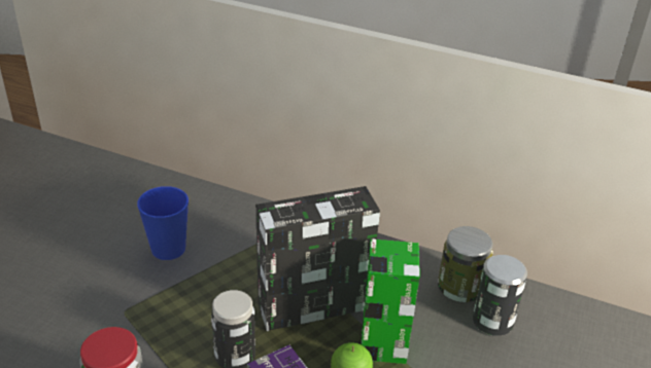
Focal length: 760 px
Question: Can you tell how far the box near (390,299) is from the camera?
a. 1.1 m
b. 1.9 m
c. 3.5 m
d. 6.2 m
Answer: a

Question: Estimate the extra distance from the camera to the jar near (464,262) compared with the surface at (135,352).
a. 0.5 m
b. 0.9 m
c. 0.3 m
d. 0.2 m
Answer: d

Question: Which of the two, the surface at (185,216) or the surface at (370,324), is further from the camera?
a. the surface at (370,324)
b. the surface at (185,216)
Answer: b

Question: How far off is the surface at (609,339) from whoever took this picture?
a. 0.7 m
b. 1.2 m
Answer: b

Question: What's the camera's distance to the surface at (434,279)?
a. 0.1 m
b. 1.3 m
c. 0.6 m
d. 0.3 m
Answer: b

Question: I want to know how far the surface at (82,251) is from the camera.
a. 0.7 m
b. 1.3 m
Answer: b

